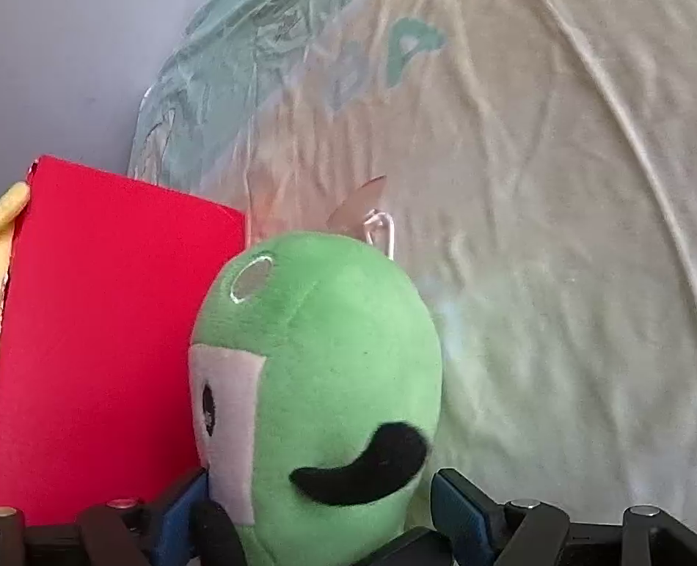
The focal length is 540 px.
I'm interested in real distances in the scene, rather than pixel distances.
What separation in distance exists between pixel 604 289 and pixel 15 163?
95.7 cm

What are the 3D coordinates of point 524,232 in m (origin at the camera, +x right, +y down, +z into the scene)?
(0.053, -0.016, 0.160)

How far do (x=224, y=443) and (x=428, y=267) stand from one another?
97mm

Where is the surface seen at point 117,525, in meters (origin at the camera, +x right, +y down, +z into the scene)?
(-0.039, 0.040, 0.080)

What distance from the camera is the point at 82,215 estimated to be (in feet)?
0.860

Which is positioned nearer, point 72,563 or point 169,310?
point 72,563

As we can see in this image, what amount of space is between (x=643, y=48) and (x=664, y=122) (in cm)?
2.7

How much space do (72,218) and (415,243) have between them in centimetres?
17.8

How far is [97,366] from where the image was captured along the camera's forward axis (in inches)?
9.45

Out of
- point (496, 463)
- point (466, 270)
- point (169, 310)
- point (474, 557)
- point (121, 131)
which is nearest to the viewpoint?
point (474, 557)

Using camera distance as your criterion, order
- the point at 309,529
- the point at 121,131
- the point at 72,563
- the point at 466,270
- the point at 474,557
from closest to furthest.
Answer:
the point at 72,563, the point at 474,557, the point at 309,529, the point at 466,270, the point at 121,131

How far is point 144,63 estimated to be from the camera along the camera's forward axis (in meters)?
0.674

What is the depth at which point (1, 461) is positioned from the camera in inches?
7.64

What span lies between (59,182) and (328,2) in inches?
7.43

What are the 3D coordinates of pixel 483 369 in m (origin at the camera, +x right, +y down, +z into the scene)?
(0.041, 0.026, 0.161)

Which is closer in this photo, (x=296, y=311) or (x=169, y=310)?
(x=296, y=311)

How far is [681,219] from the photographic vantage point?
0.118 meters

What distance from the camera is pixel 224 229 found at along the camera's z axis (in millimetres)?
318

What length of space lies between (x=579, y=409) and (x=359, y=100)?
0.179 m

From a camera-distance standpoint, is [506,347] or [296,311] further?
[506,347]

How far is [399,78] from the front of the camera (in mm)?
230

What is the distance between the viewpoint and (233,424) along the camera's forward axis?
0.415 feet

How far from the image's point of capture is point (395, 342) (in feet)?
0.419
